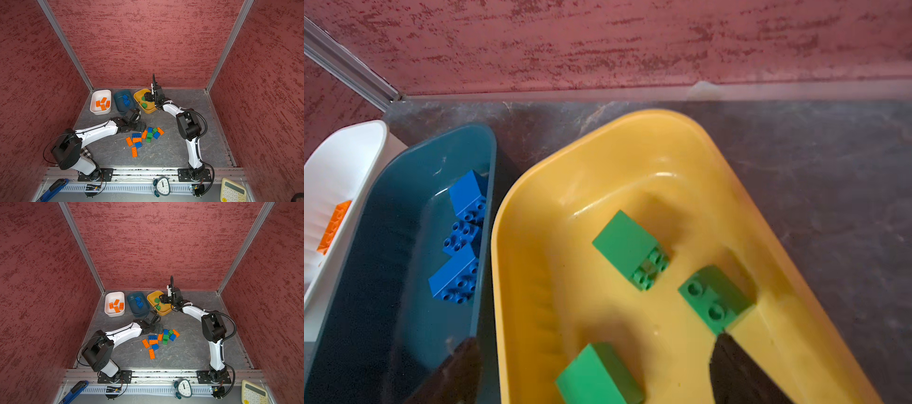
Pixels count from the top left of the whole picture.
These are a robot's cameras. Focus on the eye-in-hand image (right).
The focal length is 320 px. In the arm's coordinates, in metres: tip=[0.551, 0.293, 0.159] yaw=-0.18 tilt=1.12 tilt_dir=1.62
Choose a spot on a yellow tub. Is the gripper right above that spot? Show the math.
Yellow tub: at (536, 293)
Spot straight below the gripper: (681, 382)
Error right in the picture ≈ -0.092 m
Error up in the picture ≈ 0.055 m
Picture right, in the arm's axes = (cos(yaw), sin(yaw)) = (cos(-0.18), sin(-0.18)) = (0.984, -0.179)
Picture up, in the arm's axes = (-sin(yaw), cos(yaw)) = (0.179, 0.984)
Move = error right * picture right + error up * picture up = -0.092 * (0.984, -0.179) + 0.055 * (0.179, 0.984) = (-0.081, 0.071) m
New position = tip + move = (0.551, 0.293) + (-0.081, 0.071) = (0.470, 0.364) m
Distance to move = sqrt((-0.081)^2 + 0.071^2) = 0.108 m
Lined up (within 0.02 m)? 0.108 >= 0.02, so no
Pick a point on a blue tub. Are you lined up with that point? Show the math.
Blue tub: at (380, 293)
Spot straight below the gripper: (681, 382)
Error right in the picture ≈ -0.269 m
Error up in the picture ≈ 0.076 m
Picture right, in the arm's axes = (cos(yaw), sin(yaw)) = (cos(-0.18), sin(-0.18)) = (0.984, -0.179)
Picture up, in the arm's axes = (-sin(yaw), cos(yaw)) = (0.179, 0.984)
Move = error right * picture right + error up * picture up = -0.269 * (0.984, -0.179) + 0.076 * (0.179, 0.984) = (-0.251, 0.123) m
New position = tip + move = (0.551, 0.293) + (-0.251, 0.123) = (0.300, 0.416) m
Distance to move = sqrt((-0.251)^2 + 0.123^2) = 0.280 m
Lined up (within 0.02 m)? 0.280 >= 0.02, so no
